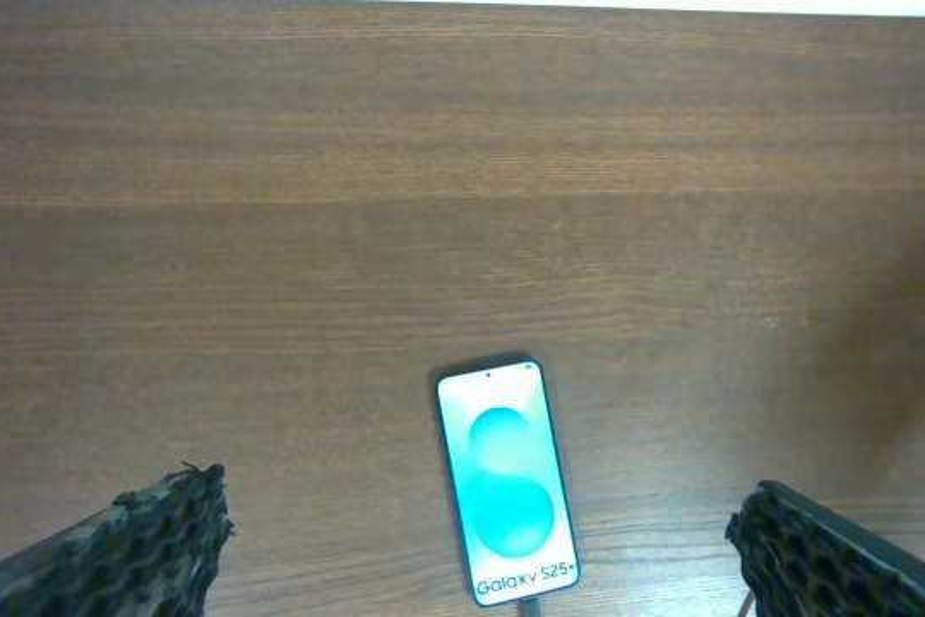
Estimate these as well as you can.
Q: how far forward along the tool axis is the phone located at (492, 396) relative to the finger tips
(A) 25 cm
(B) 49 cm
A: A
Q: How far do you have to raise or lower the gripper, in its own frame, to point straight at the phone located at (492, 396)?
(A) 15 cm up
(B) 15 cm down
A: B
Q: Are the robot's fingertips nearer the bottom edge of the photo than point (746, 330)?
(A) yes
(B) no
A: A
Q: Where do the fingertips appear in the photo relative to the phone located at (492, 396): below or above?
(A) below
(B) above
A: A
